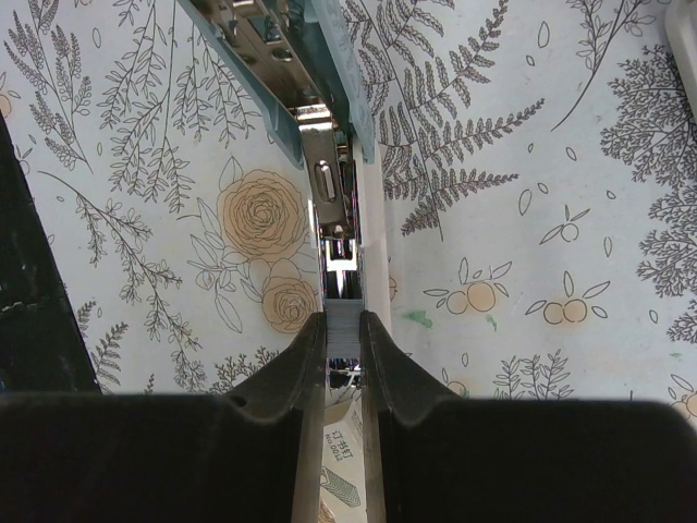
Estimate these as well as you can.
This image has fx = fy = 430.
Input: What direction, left or right, puts the gripper in line with the open stapler at pixel x=285, y=65?
Output: Left.
Input: How far forward of the tool tip is the open stapler at pixel x=285, y=65, along the tool axis?
Output: 1.8 centimeters.
